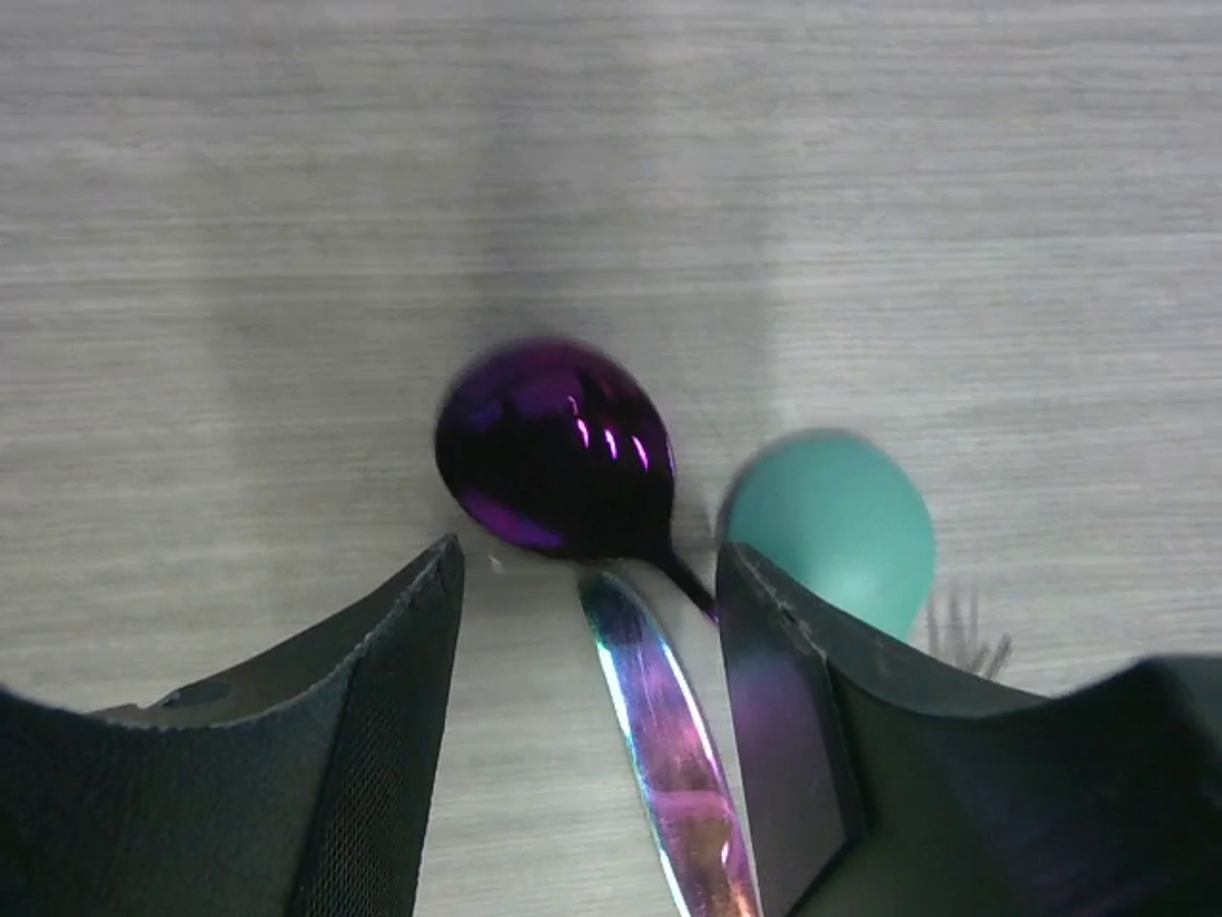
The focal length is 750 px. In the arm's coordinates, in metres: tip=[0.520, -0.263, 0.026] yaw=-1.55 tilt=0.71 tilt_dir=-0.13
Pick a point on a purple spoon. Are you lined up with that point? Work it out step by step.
Purple spoon: at (554, 444)
Spot straight below the gripper: (595, 553)
Offset right in the picture: about -0.009 m
Offset up in the picture: about 0.023 m
Picture right, in the arm's axes = (cos(yaw), sin(yaw)) = (cos(-1.55), sin(-1.55)) = (0.021, -1.000)
Picture up, in the arm's axes = (-sin(yaw), cos(yaw)) = (1.000, 0.021)
Move = offset right * picture right + offset up * picture up = -0.009 * (0.021, -1.000) + 0.023 * (1.000, 0.021) = (0.023, 0.009) m
Goal = tip + move = (0.520, -0.263) + (0.023, 0.009) = (0.543, -0.254) m
Distance to move = sqrt(0.023^2 + 0.009^2) = 0.025 m
Lined up (within 0.02 m)? 0.025 >= 0.02, so no
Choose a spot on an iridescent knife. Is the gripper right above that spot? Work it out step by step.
Iridescent knife: at (680, 778)
Spot straight below the gripper: (595, 553)
Offset right in the picture: about 0.020 m
Offset up in the picture: about -0.055 m
Picture right, in the arm's axes = (cos(yaw), sin(yaw)) = (cos(-1.55), sin(-1.55)) = (0.021, -1.000)
Picture up, in the arm's axes = (-sin(yaw), cos(yaw)) = (1.000, 0.021)
Move = offset right * picture right + offset up * picture up = 0.020 * (0.021, -1.000) + (-0.055) * (1.000, 0.021) = (-0.055, -0.021) m
Goal = tip + move = (0.520, -0.263) + (-0.055, -0.021) = (0.465, -0.284) m
Distance to move = sqrt((-0.055)^2 + (-0.021)^2) = 0.059 m
Lined up (within 0.02 m)? 0.059 >= 0.02, so no
